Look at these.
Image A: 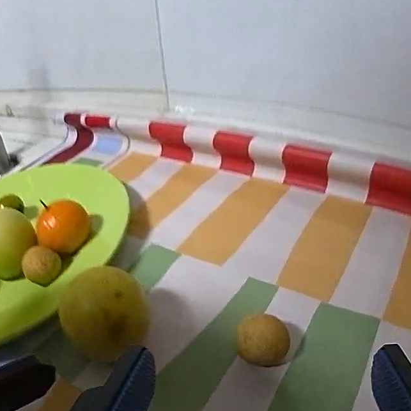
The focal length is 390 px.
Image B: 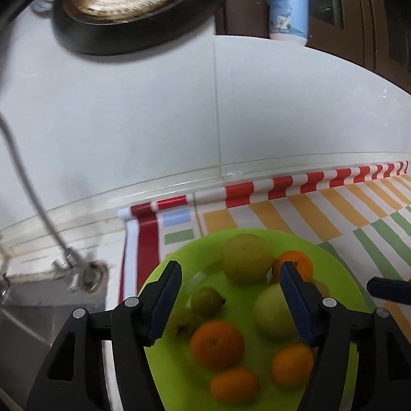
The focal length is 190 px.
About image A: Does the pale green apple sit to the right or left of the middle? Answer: Left
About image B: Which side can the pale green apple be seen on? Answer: Right
